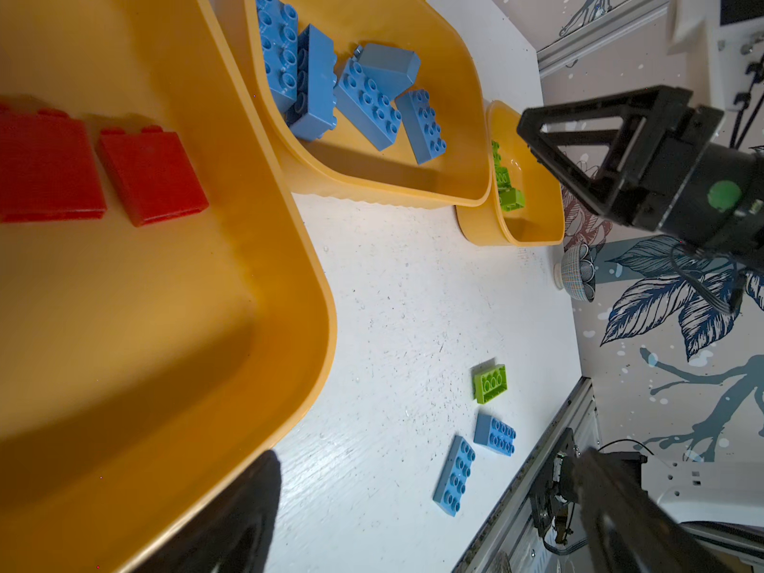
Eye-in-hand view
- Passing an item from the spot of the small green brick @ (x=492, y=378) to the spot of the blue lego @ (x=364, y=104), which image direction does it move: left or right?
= left
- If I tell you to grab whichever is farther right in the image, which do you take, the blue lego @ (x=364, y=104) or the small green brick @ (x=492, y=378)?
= the small green brick
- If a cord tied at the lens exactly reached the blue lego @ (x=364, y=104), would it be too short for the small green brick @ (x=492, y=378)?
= yes
